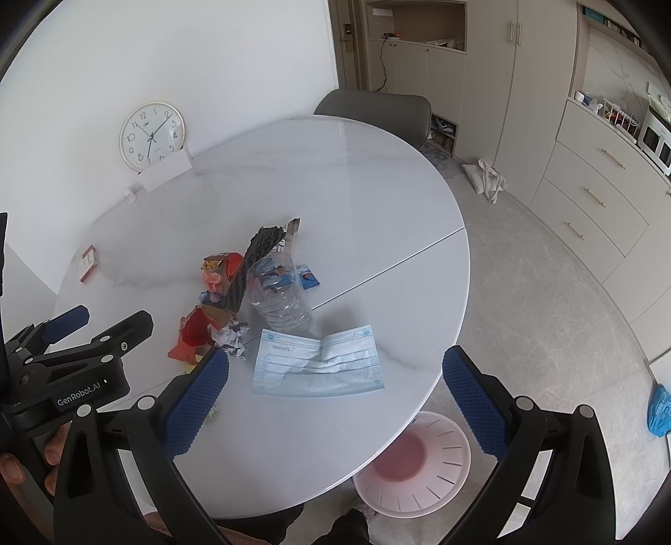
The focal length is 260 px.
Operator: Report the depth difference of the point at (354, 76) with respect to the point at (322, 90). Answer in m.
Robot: About 1.373 metres.
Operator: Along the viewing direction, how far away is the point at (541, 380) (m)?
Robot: About 0.873 metres.
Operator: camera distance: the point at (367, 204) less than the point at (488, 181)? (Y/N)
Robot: Y.
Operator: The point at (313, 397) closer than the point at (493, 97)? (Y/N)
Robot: Y.
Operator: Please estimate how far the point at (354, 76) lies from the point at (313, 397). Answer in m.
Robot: About 3.056 metres.
